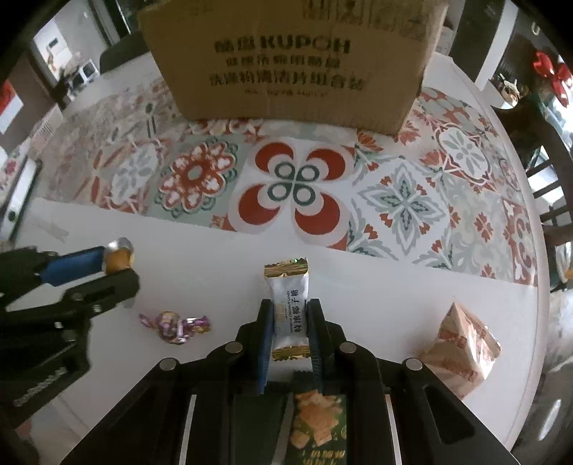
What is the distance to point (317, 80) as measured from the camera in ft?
0.447

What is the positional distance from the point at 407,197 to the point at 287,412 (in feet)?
0.584

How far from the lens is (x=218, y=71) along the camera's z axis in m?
0.135

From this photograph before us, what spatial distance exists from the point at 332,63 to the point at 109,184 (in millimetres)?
259

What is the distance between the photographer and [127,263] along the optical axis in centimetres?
10.8

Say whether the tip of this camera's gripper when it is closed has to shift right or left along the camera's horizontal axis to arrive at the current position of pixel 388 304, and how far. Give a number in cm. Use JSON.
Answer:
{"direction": "right", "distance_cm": 6.4}

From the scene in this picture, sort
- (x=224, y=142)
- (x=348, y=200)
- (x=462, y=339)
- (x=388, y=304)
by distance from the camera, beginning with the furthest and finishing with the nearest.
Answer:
(x=224, y=142) > (x=348, y=200) > (x=388, y=304) > (x=462, y=339)

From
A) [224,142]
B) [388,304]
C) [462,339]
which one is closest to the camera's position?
[462,339]

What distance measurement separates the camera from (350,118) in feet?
0.557

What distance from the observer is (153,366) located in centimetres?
12.5

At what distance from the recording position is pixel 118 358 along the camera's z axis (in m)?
0.126

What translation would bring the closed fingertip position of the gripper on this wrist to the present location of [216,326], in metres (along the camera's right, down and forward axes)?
(-0.050, 0.016, 0.005)

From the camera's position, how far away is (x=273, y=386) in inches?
4.47

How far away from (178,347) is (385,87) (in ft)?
0.809

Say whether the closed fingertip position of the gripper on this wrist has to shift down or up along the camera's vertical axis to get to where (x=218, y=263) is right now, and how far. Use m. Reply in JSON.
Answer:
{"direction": "up", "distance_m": 0.025}

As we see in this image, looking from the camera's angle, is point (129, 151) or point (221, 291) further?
point (129, 151)

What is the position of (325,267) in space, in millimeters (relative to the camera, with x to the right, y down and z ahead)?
(23, 14, 143)

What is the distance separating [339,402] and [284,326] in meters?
0.059

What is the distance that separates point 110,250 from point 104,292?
0.130 ft

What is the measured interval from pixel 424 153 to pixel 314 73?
0.414 ft

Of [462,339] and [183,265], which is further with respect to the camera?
[183,265]

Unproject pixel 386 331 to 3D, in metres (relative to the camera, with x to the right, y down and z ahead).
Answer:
(0.063, 0.056, 0.127)

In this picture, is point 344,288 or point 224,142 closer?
point 344,288

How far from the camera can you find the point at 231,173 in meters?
0.173

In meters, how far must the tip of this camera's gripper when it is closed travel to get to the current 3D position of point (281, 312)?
0.015

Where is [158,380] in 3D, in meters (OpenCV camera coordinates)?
(-0.044, 0.045, 0.054)

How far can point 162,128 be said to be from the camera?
20.6 centimetres
